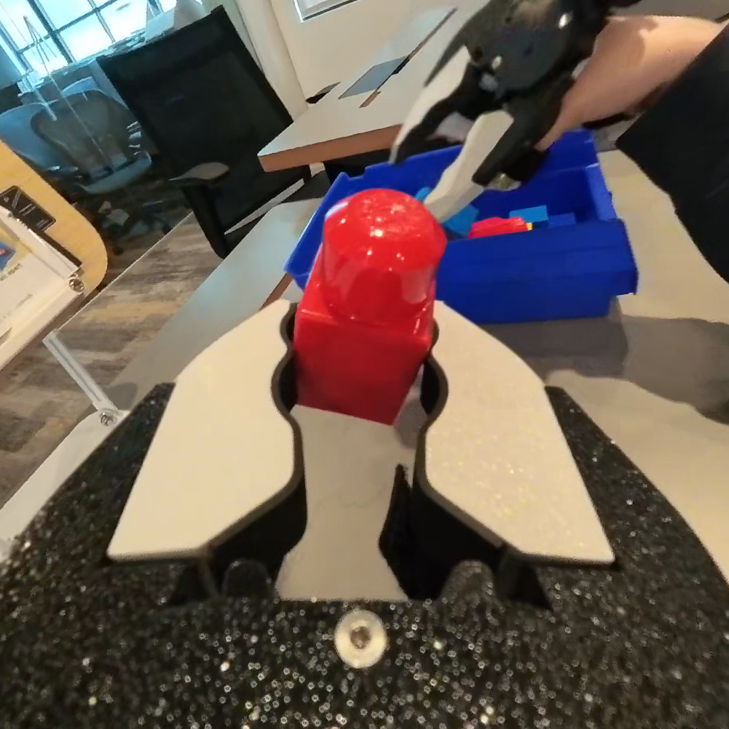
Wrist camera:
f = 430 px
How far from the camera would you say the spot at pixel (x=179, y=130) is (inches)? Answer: 48.8 inches
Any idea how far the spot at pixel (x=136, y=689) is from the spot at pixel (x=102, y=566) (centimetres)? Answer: 2.0 centimetres
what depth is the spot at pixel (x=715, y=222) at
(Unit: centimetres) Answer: 25.9 centimetres
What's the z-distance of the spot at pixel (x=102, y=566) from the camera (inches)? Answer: 2.4 inches
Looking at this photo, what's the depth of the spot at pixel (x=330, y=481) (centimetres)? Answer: 35.1 centimetres
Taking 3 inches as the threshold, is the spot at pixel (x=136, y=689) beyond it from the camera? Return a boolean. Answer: False
